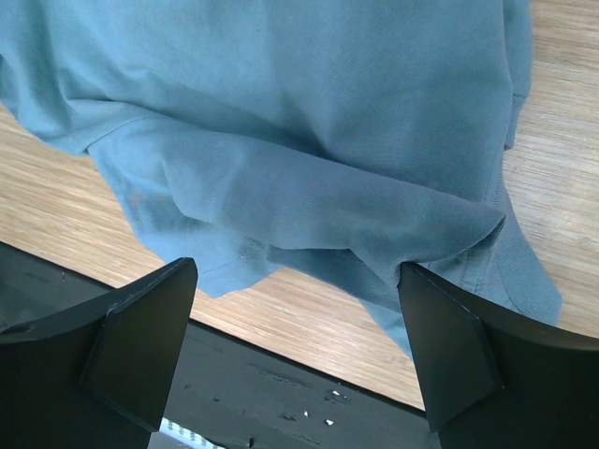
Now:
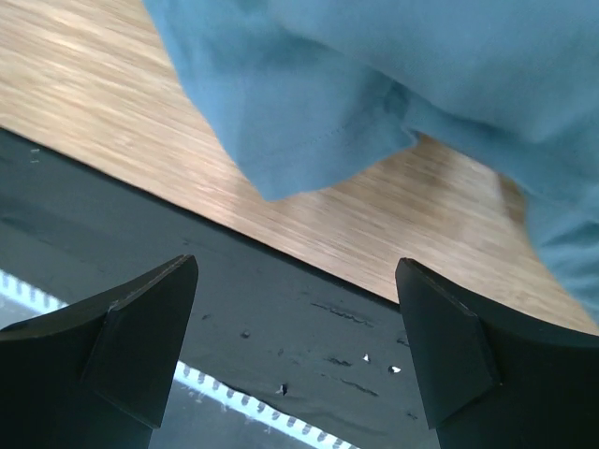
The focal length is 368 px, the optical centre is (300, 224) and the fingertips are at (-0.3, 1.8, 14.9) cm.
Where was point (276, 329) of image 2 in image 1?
[237, 394]
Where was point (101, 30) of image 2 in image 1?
[97, 198]
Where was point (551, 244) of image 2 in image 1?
[390, 327]
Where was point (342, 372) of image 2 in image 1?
[291, 426]
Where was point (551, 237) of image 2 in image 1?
[389, 322]
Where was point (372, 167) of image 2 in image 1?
[273, 275]
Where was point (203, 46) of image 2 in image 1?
[147, 212]
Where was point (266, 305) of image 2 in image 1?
[227, 375]
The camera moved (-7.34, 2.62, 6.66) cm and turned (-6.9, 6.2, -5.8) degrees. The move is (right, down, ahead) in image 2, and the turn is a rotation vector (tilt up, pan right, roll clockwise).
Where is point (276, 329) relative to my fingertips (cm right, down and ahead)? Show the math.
In image 1: (237, 394)
Lens distortion: small
With the camera's turn undone = (237, 394) rotated by (6.9, -6.2, 5.8) degrees = (184, 338)
Shift in x = 184 - 276 = -92 px
Pixels from centre = 184 - 300 = -116 px
Depth = (focal length * move right - pixels from centre * move ahead) / shift = (368 * (-7.34) - (-116) * 6.66) / (-92) = (-2701.12 - (-772.56)) / (-92) = -1928.56 / (-92) = 21.0 cm
Right of the camera = (x - centre x) * depth / focal length = (276 - 300) * 21.0 / 368 = -1.4 cm
Down from the camera = (y - centre y) * depth / focal length = (329 - 224) * 21.0 / 368 = 6.0 cm
Offset = (right, down, depth) - fingertips = (-1.4, 6.0, 21.0) - (-0.3, 1.8, 14.9) = (-1.1, 4.2, 6.1) cm
Between the fingers? no
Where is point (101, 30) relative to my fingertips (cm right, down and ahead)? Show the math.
In image 1: (97, 198)
Lens distortion: small
With the camera's turn undone = (97, 198) rotated by (6.9, -6.2, 5.8) degrees = (43, 125)
Shift in y = 125 - 30 = 95 px
Pixels from centre = 125 - 224 = -99 px
Depth = (focal length * move down - pixels from centre * move ahead) / shift = (368 * 2.62 - (-99) * 6.66) / 95 = (964.16 - (-659.34)) / 95 = 1623.5 / 95 = 17.1 cm
Right of the camera: about -9.4 cm
Down from the camera: about -9.1 cm
Offset = (right, down, depth) - fingertips = (-9.4, -9.1, 17.1) - (-0.3, 1.8, 14.9) = (-9.1, -10.9, 2.2) cm
Between the fingers? no
